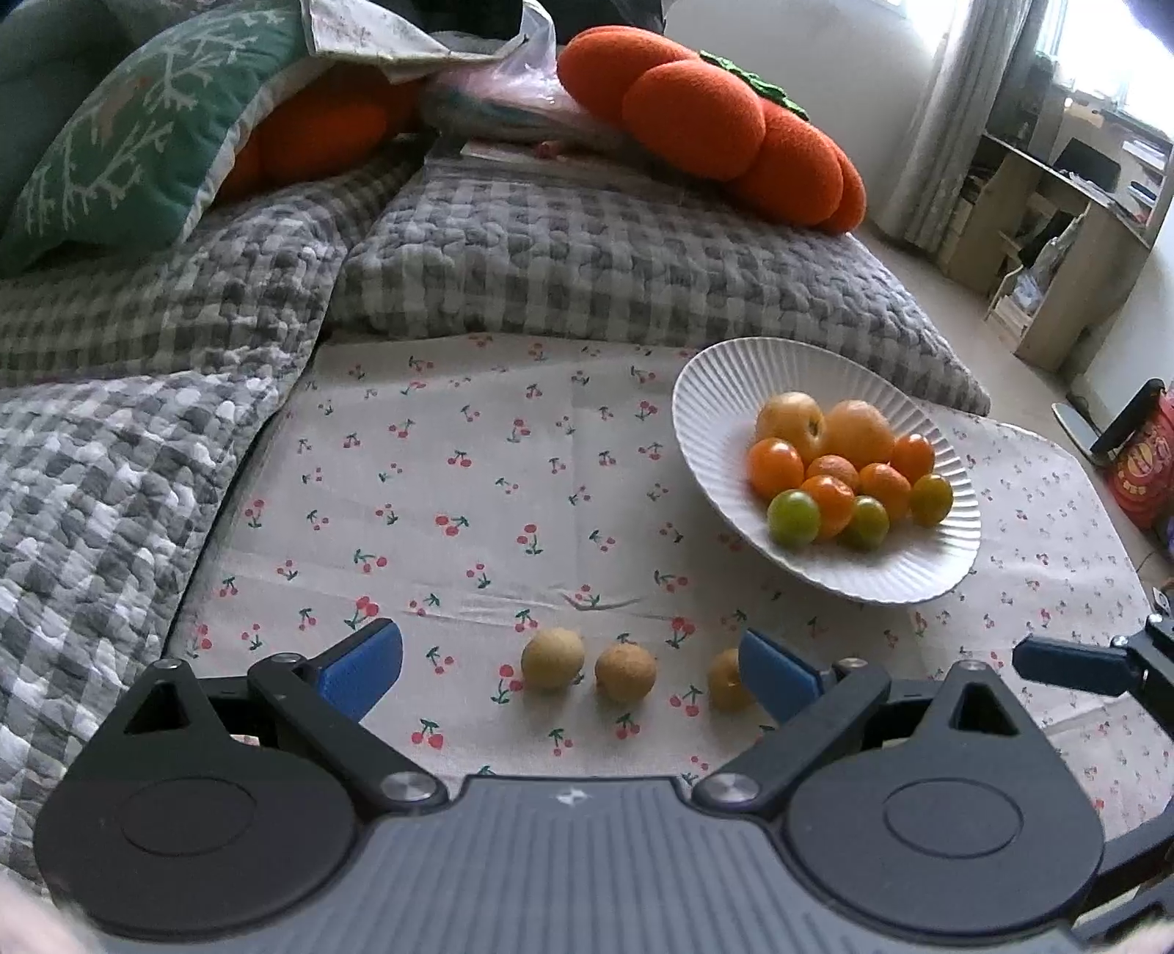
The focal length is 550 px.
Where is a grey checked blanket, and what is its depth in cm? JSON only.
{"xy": [483, 246], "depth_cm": 35.8}
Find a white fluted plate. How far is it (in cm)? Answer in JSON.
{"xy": [719, 392], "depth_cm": 32.9}
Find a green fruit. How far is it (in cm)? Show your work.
Position in the image: (792, 514)
Opposite edges: (790, 490), (797, 546)
Size in pixels = sqrt((797 - 790)**2 + (546 - 490)**2) = 56 px
Physical size ~ 2.7 cm
Depth = focal length * physical size / size in pixels = 550 * 2.7 / 56 = 26.5 cm
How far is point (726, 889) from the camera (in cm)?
4.2
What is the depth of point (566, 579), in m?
0.271
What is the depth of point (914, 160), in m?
1.577
